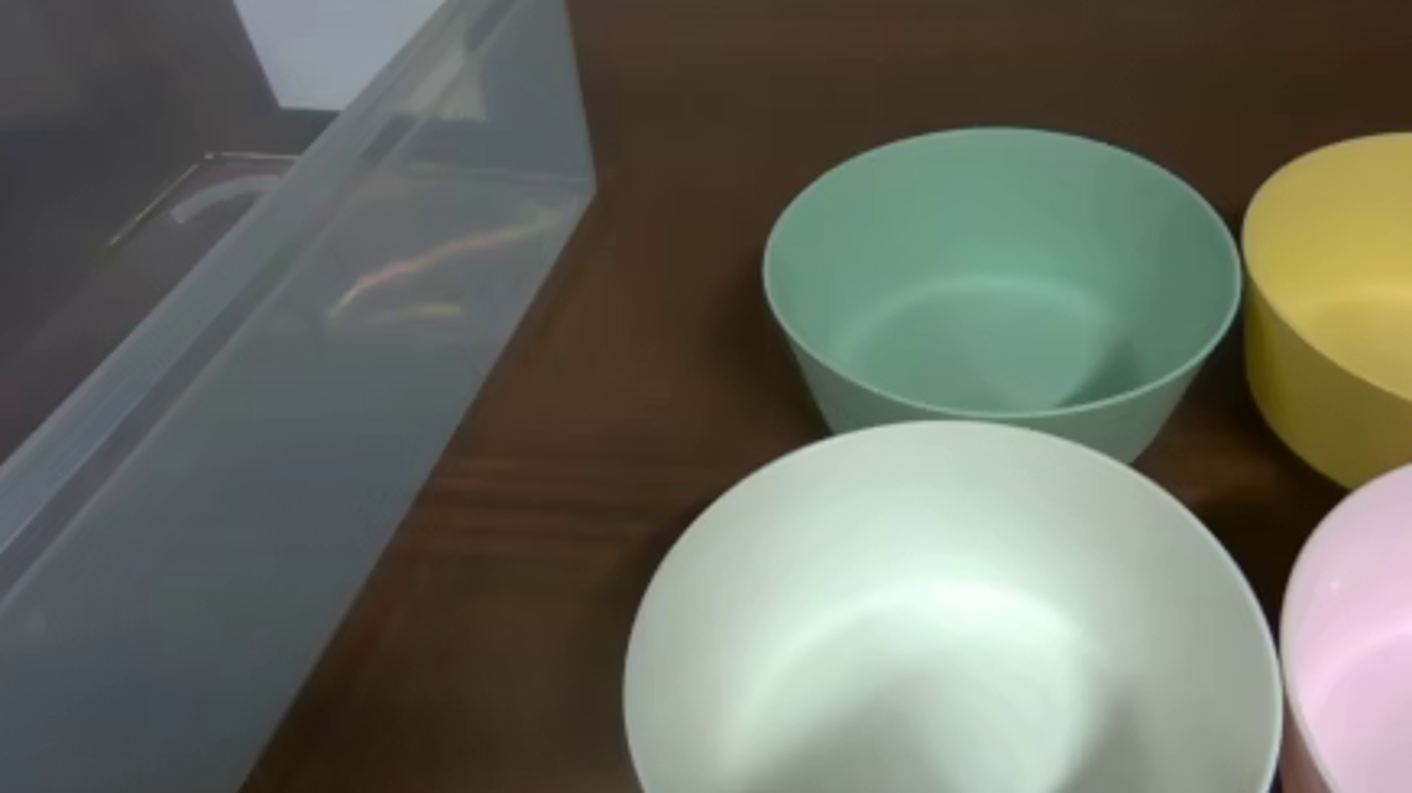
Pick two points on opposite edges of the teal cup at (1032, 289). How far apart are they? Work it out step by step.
True span ≈ 12.1 cm
Edges: (765, 262), (1235, 310)
Span in the image = √((1235 − 765)² + (310 − 262)²) = 472 px
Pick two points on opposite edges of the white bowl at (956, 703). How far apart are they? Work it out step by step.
True span ≈ 12.1 cm
Edges: (626, 703), (1280, 703)
Span in the image = 1280 − 626 = 654 px
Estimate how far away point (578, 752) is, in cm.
23.8
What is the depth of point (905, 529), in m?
0.245
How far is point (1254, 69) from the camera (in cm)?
42.1
